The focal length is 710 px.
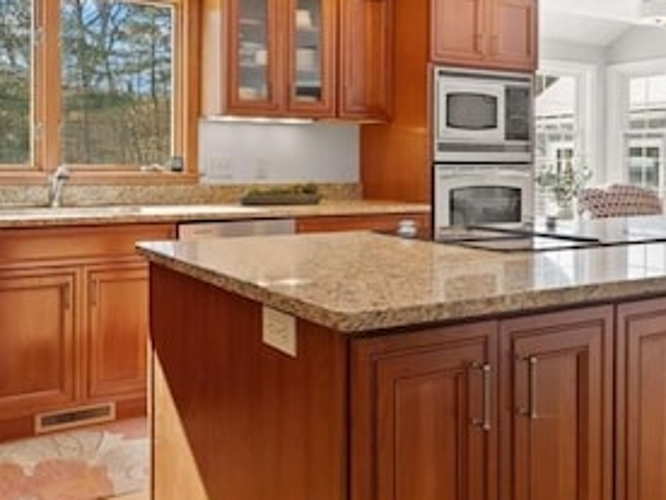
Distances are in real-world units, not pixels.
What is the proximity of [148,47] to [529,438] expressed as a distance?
10.2 ft

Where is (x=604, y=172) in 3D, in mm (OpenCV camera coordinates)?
(2529, -772, 7052)

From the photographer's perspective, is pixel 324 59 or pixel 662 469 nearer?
pixel 662 469

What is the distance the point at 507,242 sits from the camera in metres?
2.09

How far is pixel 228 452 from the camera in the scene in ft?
5.20

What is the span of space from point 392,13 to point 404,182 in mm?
1043

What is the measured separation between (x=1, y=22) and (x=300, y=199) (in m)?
1.86

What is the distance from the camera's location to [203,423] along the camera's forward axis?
168 cm

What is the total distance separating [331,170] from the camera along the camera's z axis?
455 centimetres

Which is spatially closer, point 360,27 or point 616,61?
point 360,27

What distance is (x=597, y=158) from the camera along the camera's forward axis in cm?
701

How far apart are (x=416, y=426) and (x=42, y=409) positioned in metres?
2.21

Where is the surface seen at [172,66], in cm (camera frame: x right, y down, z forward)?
(-93, -106, 393)

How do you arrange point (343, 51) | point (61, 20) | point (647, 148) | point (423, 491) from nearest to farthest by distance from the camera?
point (423, 491) → point (61, 20) → point (343, 51) → point (647, 148)

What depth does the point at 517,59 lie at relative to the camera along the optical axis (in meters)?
4.48

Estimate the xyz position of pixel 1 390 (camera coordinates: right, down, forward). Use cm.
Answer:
(-137, 57, 289)

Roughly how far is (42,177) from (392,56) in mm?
2192

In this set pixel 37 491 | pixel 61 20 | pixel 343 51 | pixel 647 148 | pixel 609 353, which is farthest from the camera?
pixel 647 148

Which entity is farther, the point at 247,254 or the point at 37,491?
the point at 37,491

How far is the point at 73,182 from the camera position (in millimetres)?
3579

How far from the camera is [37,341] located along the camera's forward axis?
295cm

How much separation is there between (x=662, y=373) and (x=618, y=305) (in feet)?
0.76

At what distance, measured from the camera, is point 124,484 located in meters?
2.67
